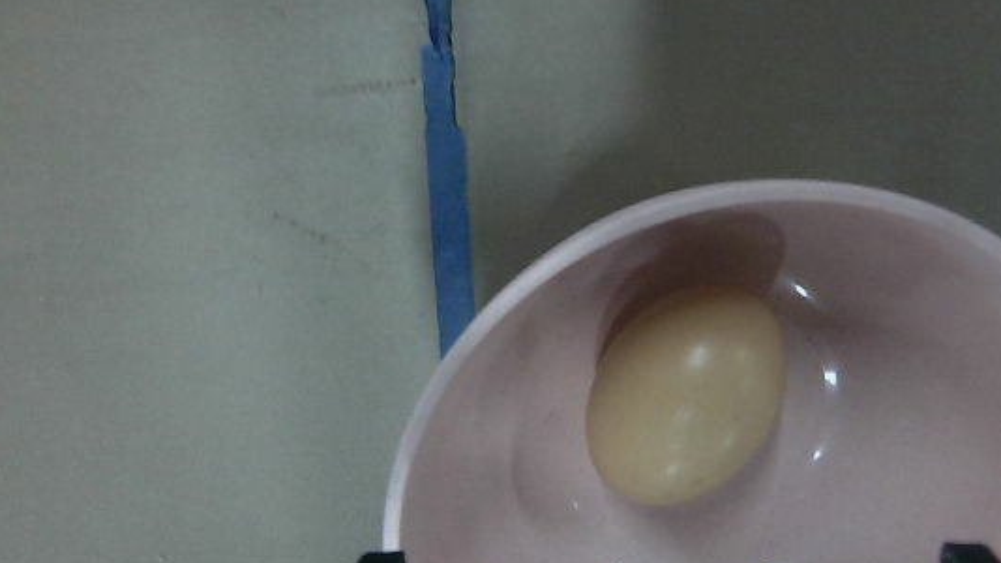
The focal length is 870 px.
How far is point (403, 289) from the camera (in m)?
0.225
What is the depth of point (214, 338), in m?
0.226
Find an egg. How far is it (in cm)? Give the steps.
Pixel: (683, 406)
Opposite edges: (686, 289), (686, 502)
Size in the image = 502 - 289 = 213 px
Physical size ≈ 4.9 cm
Depth = focal length * physical size / size in the image = 870 * 4.9 / 213 = 20.0 cm
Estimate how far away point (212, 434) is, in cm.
23.4
